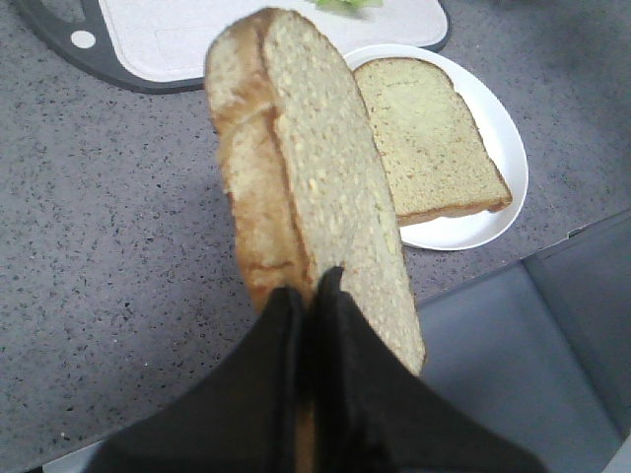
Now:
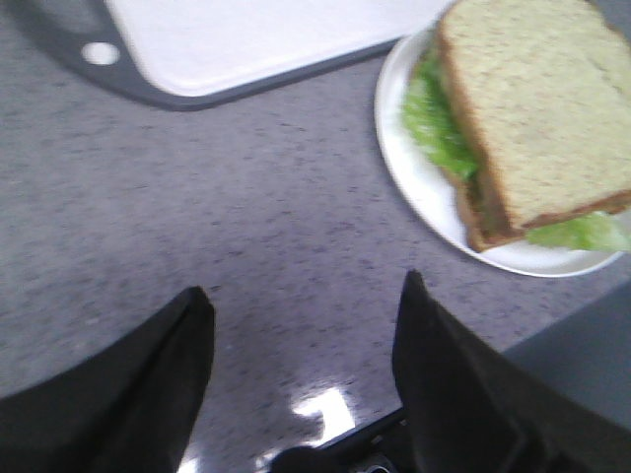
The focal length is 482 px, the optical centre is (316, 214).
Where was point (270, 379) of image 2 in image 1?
[193, 316]
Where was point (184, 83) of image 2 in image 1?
[150, 70]
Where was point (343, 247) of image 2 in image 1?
hidden
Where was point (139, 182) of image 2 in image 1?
[98, 143]
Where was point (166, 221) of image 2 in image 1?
[117, 177]
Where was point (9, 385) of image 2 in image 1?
out of view
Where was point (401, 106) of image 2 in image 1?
hidden
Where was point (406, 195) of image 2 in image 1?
hidden
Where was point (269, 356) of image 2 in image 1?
[194, 297]
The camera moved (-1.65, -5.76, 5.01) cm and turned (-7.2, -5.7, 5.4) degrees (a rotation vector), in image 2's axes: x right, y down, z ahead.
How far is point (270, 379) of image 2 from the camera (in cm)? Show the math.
In image 1: (193, 316)
Lens distortion: small
Corrected for the turn = (193, 316) rotated by (7.2, 5.7, -5.4) degrees = (252, 261)
Disparity in y = 261 - 379 = -118 px
Pixels from centre = 261 - 214 = 47 px
Depth = (focal length * move down - pixels from centre * move ahead) / disparity = (482 * (-5.76) - 47 * 5.01) / (-118) = (-2776.32 - 235.47) / (-118) = -3011.79 / (-118) = 25.5 cm
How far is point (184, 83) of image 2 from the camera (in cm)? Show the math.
In image 1: (150, 70)
Lens distortion: small
Corrected for the turn = (150, 70) rotated by (7.2, 5.7, -5.4) degrees = (180, 21)
Disparity in y = 21 - 83 = -62 px
Pixels from centre = 21 - 214 = -193 px
Depth = (focal length * move down - pixels from centre * move ahead) / disparity = (482 * (-5.76) - (-193) * 5.01) / (-62) = (-2776.32 - (-966.93)) / (-62) = -1809.39 / (-62) = 29.2 cm
